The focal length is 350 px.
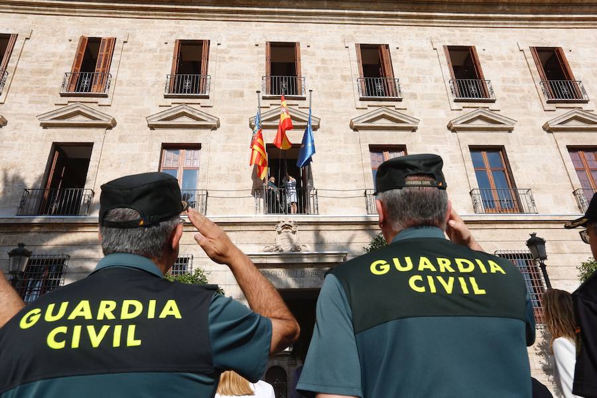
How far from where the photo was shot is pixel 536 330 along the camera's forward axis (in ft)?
29.0

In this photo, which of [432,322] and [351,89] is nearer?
[432,322]

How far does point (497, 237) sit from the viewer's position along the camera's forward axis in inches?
394

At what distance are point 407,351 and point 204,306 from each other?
80 cm

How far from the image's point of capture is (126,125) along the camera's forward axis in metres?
10.9

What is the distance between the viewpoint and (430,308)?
136 centimetres

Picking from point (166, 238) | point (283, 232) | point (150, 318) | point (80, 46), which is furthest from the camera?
point (80, 46)

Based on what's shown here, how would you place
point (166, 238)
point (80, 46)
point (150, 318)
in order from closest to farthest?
point (150, 318) < point (166, 238) < point (80, 46)

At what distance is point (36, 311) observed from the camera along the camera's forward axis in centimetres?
136

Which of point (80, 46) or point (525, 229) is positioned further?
point (80, 46)

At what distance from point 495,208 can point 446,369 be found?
10.7 m

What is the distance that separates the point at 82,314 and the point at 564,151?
13496 mm

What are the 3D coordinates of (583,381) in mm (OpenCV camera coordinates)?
(1370, 876, 1706)

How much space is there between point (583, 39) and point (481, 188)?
818 cm

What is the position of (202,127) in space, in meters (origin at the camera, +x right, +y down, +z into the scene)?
(-2.98, -2.23, 11.01)

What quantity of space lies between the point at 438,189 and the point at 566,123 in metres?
12.8

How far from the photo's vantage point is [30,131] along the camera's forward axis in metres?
10.5

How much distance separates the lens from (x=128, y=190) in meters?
1.71

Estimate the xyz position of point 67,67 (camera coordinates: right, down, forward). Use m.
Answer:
(-7.64, -4.35, 11.73)

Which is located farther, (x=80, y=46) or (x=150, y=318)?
(x=80, y=46)

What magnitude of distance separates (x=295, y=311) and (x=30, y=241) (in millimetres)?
7333

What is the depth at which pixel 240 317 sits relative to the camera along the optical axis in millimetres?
1445

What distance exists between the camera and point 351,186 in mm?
10461
